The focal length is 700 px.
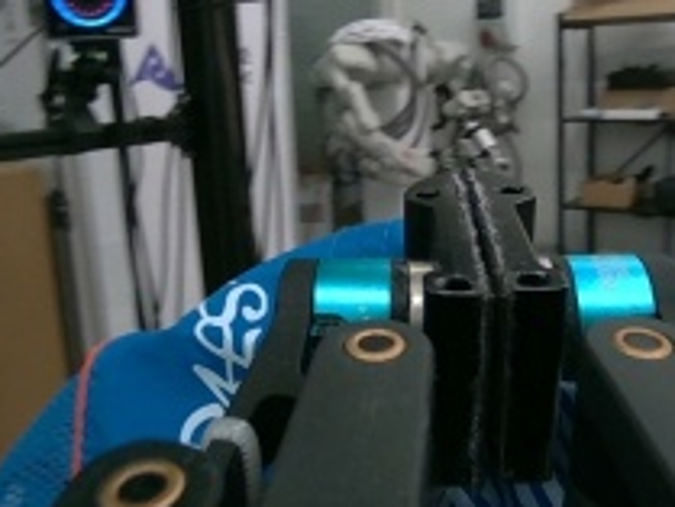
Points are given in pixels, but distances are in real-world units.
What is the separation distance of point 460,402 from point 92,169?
1.75 meters

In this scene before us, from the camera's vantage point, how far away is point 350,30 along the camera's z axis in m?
2.83

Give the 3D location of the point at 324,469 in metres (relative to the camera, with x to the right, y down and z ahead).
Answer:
(-0.001, 0.017, 0.056)

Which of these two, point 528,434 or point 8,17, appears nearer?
point 528,434

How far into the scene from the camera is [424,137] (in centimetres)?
292.6

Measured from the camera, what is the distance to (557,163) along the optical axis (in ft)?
9.68

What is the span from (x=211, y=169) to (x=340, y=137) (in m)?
1.60

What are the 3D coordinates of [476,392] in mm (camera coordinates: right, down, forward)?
(17, 17, 86)

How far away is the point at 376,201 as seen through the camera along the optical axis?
304.2 centimetres

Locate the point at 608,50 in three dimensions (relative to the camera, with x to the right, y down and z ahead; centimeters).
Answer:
(120.3, -90.2, 297.6)

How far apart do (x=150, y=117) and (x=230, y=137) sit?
13.9cm

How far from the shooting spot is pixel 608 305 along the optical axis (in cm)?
8.6

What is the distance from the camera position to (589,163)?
316.3 cm

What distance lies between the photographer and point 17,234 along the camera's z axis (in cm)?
173.6

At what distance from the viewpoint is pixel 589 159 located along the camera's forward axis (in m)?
3.16

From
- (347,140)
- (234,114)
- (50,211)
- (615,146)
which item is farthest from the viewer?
(615,146)

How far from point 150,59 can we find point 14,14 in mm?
413

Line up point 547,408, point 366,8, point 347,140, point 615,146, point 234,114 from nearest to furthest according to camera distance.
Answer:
1. point 547,408
2. point 234,114
3. point 347,140
4. point 615,146
5. point 366,8

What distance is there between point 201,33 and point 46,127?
0.966 ft

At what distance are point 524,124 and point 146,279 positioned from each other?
97.96 inches

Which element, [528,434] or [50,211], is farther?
[50,211]

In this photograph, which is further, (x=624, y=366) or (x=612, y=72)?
(x=612, y=72)

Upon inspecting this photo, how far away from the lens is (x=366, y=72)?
9.105ft
